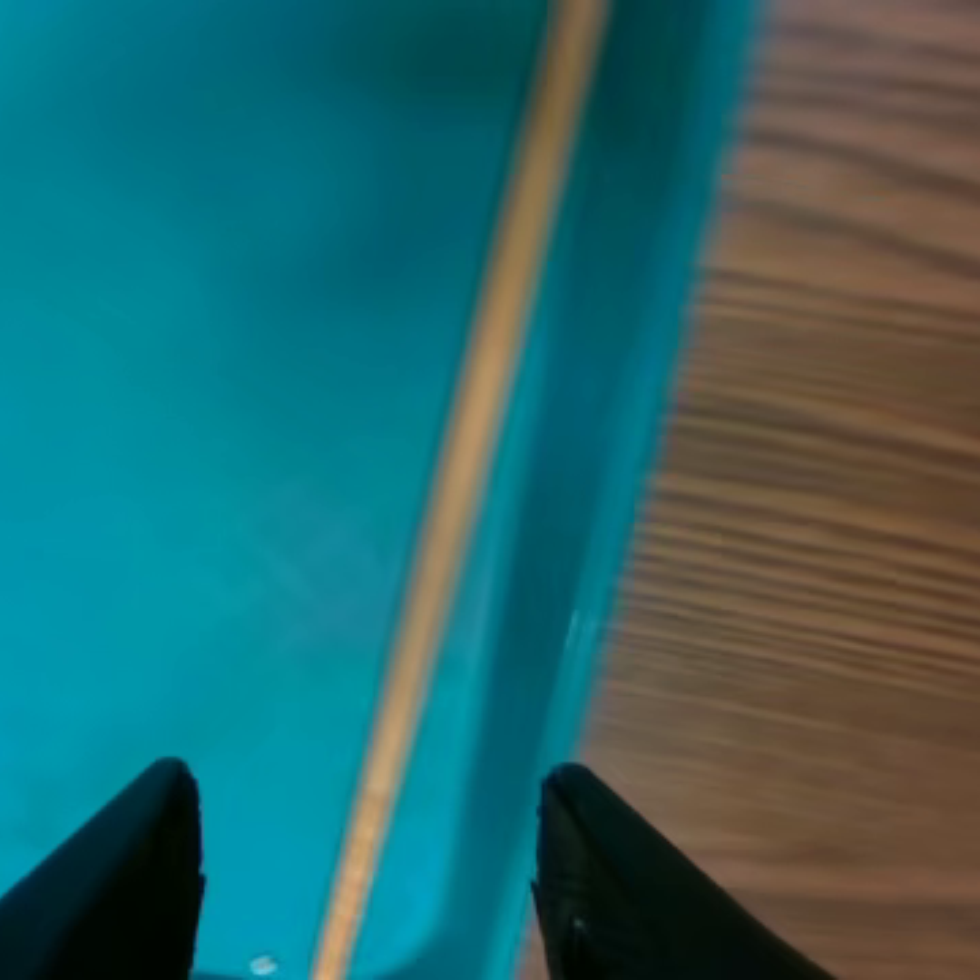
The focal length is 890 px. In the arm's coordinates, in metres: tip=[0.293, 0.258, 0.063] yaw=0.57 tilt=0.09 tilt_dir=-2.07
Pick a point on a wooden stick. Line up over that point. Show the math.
Wooden stick: pixel (477, 426)
Going straight down, the gripper lands at: (399, 513)
Error right in the picture ~ 0.012 m
Error up in the picture ~ 0.017 m
Picture right, in the arm's axes = (cos(yaw), sin(yaw)) = (cos(0.57), sin(0.57)) = (0.842, 0.540)
Picture up, in the arm's axes = (-sin(yaw), cos(yaw)) = (-0.540, 0.842)
Move = error right * picture right + error up * picture up = 0.012 * (0.842, 0.540) + 0.017 * (-0.540, 0.842) = (0.001, 0.021) m
New position = tip + move = (0.293, 0.258) + (0.001, 0.021) = (0.294, 0.279) m
Length of the move = sqrt(0.001**2 + 0.021**2) = 0.021 m
Already lined up (within 0.02 m)? 0.021 >= 0.02, so no
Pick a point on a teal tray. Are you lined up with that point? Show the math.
Teal tray: pixel (175, 186)
Going straight down, the gripper lands at: (399, 513)
Error right in the picture ~ -0.034 m
Error up in the picture ~ 0.054 m
Picture right, in the arm's axes = (cos(yaw), sin(yaw)) = (cos(0.57), sin(0.57)) = (0.842, 0.540)
Picture up, in the arm's axes = (-sin(yaw), cos(yaw)) = (-0.540, 0.842)
Move = error right * picture right + error up * picture up = -0.034 * (0.842, 0.540) + 0.054 * (-0.540, 0.842) = (-0.058, 0.027) m
New position = tip + move = (0.293, 0.258) + (-0.058, 0.027) = (0.235, 0.285) m
Length of the move = sqrt((-0.058)**2 + 0.027**2) = 0.064 m
Lined up (within 0.02 m)? 0.064 >= 0.02, so no
